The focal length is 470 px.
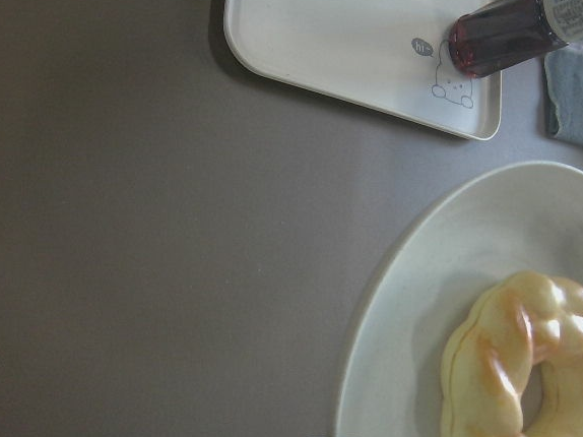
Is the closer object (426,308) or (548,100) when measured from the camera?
(426,308)

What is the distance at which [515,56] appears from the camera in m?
0.436

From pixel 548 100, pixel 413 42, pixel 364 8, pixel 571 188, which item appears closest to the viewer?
pixel 571 188

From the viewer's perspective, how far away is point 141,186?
31.0 cm

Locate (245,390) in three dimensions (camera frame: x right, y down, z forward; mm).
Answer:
(-33, 123, 338)

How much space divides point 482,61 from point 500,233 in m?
0.318

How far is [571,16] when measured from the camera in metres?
0.380

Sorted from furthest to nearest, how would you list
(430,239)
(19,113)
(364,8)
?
(364,8)
(19,113)
(430,239)

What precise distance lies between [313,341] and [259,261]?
79mm

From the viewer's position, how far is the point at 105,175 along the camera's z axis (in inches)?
11.77

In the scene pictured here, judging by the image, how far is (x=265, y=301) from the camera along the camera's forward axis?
35.1 cm

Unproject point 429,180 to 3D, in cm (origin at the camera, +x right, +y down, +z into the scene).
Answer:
(13.1, -3.6, 44.7)

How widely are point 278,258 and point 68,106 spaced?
0.175 metres

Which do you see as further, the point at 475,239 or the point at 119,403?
the point at 119,403

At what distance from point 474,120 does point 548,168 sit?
31.7cm

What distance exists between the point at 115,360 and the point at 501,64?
42.1 cm

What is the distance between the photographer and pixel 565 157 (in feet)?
1.868

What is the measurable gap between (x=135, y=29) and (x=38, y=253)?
0.157m

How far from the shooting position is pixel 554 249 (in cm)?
21.2

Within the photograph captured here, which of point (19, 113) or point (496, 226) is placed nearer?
point (496, 226)

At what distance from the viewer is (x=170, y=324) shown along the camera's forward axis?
1.030 ft

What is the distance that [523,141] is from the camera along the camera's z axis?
52.8cm

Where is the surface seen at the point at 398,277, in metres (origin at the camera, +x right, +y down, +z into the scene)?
(0.039, 0.021, 0.170)
